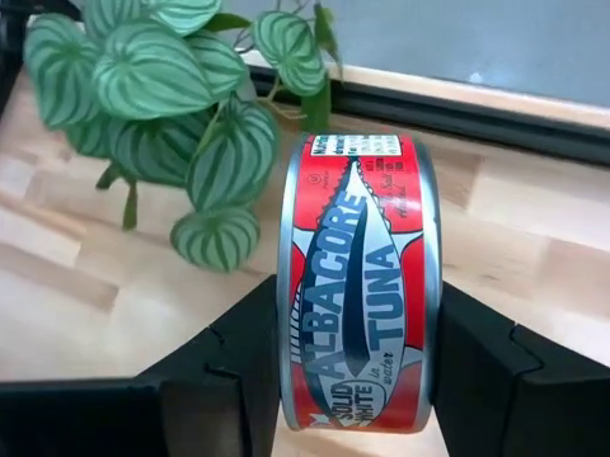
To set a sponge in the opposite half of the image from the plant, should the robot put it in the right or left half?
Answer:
right
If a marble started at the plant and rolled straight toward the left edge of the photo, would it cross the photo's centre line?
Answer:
no
